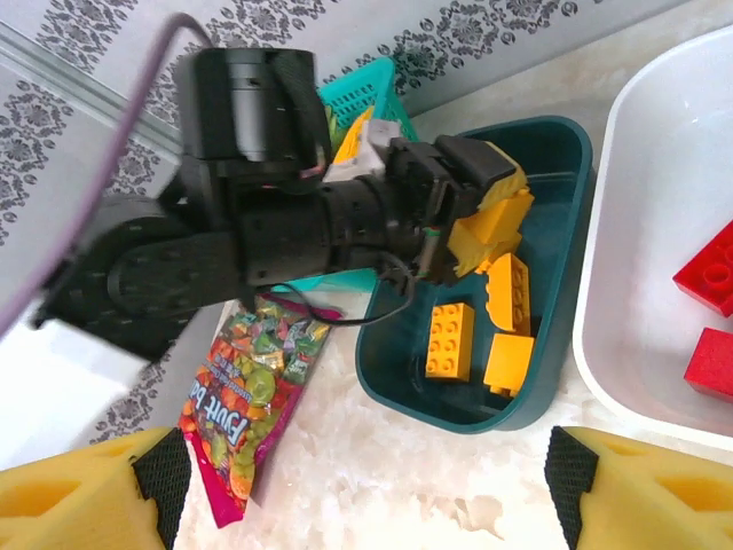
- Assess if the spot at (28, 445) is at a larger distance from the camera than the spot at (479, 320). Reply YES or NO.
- NO
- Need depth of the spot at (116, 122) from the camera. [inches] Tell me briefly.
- 27.5 in from the camera.
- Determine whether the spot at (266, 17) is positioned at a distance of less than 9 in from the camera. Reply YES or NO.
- NO
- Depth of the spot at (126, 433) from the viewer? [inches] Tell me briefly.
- Depth: 26.8 in.
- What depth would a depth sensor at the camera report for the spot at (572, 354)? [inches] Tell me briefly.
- Around 12.8 in.
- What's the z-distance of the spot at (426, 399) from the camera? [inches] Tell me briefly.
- Somewhere near 14.9 in.
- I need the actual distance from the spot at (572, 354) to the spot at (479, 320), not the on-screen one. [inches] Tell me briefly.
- Around 3.3 in, point to point.
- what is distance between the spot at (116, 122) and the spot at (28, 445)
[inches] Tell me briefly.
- That's roughly 25.1 in.
